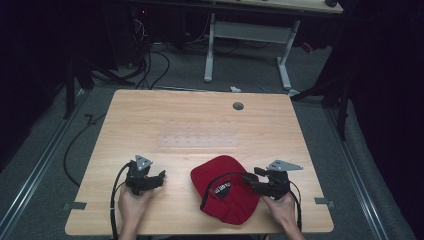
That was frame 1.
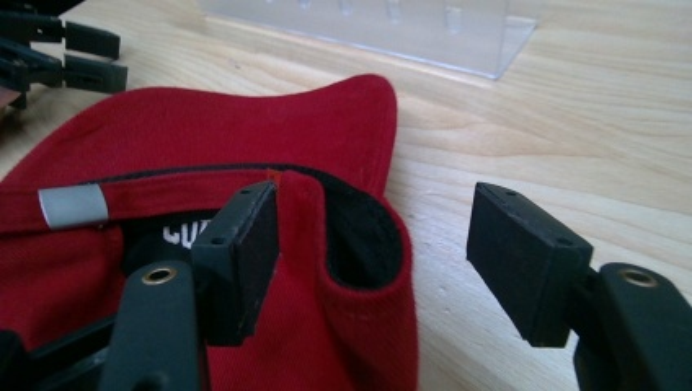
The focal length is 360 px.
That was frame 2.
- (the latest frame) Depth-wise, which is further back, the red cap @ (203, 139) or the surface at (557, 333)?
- The red cap @ (203, 139).
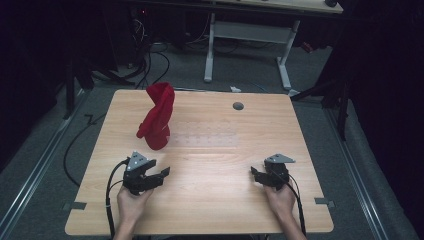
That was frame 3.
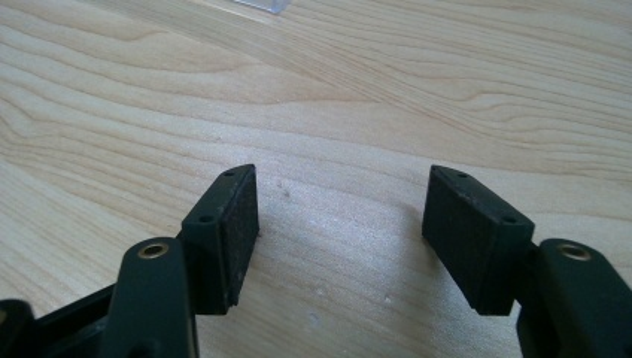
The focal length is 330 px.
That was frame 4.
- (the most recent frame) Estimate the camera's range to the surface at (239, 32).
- 0.157 meters.
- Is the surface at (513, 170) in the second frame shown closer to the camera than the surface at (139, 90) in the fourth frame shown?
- No.
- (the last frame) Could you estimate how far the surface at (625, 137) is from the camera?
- 0.130 meters.
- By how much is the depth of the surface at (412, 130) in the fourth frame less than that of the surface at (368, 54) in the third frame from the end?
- 0.122 meters.
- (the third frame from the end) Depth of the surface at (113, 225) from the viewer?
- 0.169 meters.
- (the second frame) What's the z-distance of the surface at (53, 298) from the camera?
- 0.146 meters.
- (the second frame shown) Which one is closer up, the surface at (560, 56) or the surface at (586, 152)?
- The surface at (586, 152).
